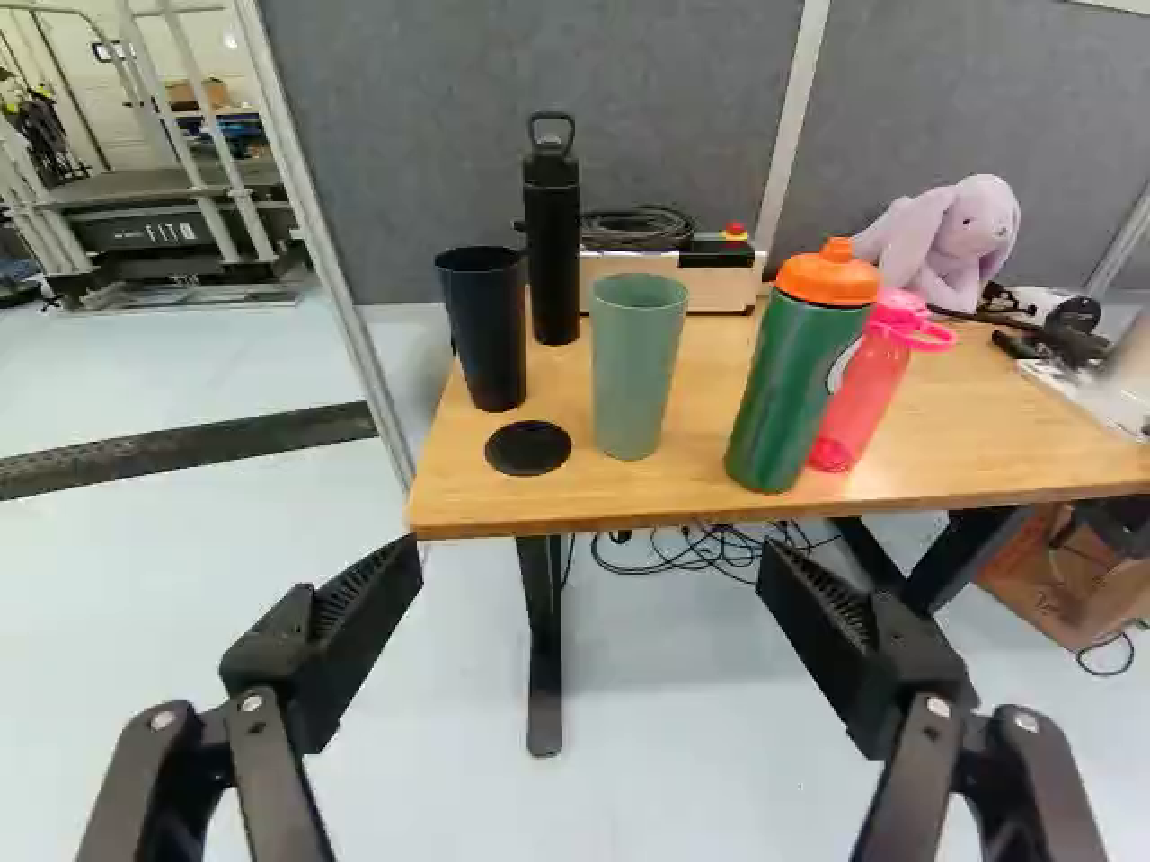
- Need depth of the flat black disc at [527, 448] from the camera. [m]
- The depth is 0.460 m.
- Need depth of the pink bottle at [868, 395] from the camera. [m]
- The depth is 0.381 m.
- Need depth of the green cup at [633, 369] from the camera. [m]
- The depth is 0.373 m.
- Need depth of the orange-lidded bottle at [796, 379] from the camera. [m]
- The depth is 0.334 m.
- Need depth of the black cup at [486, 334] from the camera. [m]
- The depth is 0.443 m.
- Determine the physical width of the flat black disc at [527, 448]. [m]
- Somewhere near 0.092 m.
